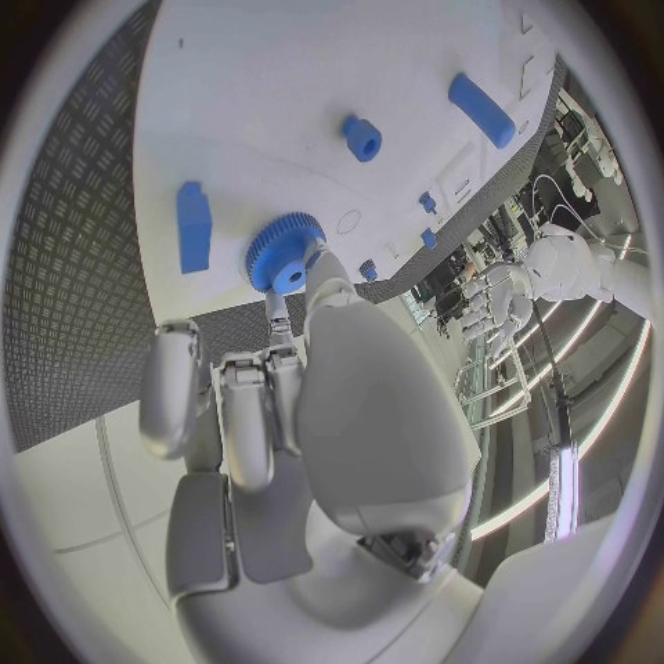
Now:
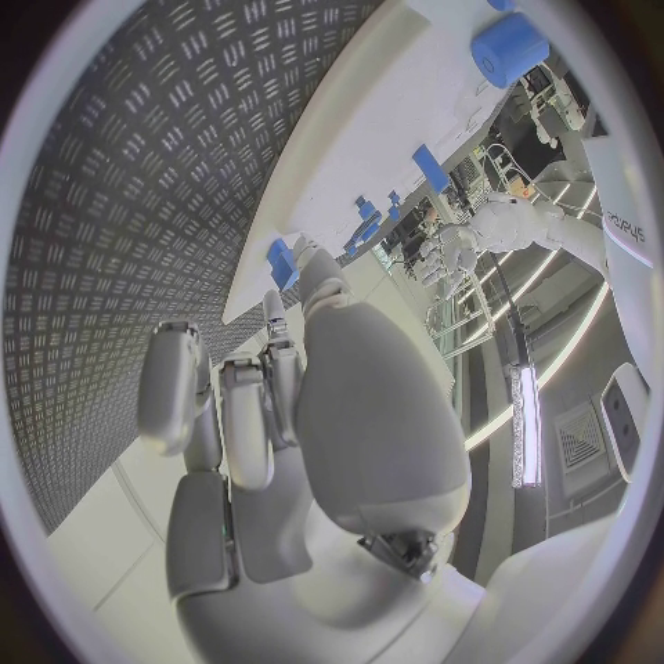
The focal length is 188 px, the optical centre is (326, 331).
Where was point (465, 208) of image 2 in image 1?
[507, 257]
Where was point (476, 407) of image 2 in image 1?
[499, 489]
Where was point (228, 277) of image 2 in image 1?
[132, 240]
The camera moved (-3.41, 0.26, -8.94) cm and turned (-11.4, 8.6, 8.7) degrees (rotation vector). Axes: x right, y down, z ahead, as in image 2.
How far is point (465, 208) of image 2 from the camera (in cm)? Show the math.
Match in image 1: (507, 257)
Lens distortion: too large to triangulate
Depth: about 63.6 cm
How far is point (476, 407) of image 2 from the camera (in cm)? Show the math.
Match in image 1: (499, 489)
Lens distortion: too large to triangulate
Depth: about 204.2 cm
